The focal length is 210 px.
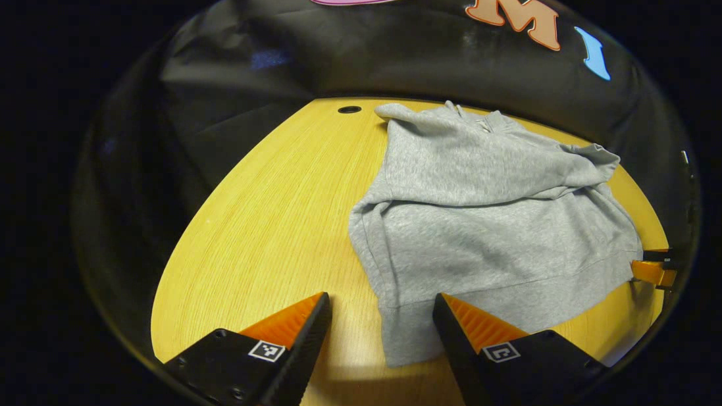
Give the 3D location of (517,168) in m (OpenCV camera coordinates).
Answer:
(0.164, -0.044, 0.176)

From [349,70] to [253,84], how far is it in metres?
0.25

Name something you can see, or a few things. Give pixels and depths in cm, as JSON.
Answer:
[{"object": "table", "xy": [273, 223], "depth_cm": 20.1}, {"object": "sweatshirt", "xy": [490, 216], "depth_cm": 17.7}]

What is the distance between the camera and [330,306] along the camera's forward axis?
13.1 centimetres

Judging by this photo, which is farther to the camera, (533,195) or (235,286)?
(533,195)

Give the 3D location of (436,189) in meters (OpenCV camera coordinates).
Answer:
(0.074, -0.015, 0.199)

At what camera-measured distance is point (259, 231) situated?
7.64 inches

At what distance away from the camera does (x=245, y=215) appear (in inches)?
8.36

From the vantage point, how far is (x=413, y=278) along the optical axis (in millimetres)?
144

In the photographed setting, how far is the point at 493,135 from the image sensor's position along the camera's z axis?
191 mm

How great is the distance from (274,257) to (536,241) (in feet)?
0.81

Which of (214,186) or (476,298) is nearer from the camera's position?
(476,298)

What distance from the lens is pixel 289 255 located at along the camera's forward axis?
17.2cm

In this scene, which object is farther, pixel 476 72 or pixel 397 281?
pixel 476 72

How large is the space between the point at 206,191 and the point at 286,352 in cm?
70.7

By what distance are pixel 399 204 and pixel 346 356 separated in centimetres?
15.6

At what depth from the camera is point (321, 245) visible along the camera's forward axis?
7.02 inches

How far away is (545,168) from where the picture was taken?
0.17 m
